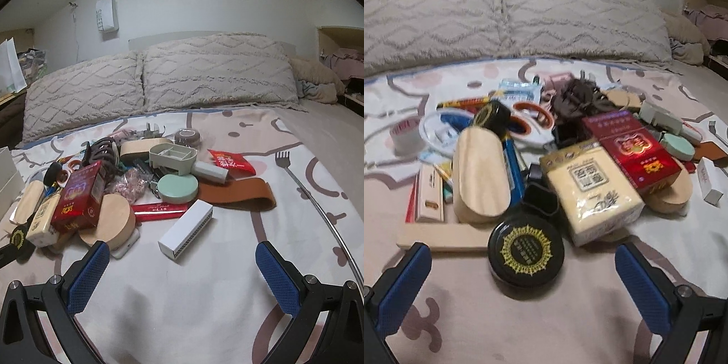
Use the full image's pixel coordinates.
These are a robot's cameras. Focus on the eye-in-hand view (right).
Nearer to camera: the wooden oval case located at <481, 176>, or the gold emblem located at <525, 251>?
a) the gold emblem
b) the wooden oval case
a)
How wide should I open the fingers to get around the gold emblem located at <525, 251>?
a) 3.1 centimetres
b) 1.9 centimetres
a)
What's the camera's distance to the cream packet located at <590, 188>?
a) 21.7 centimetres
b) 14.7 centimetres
b)
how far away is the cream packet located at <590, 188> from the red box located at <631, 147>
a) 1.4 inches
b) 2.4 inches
b)
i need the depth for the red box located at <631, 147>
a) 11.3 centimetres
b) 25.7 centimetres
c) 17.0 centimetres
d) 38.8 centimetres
c)
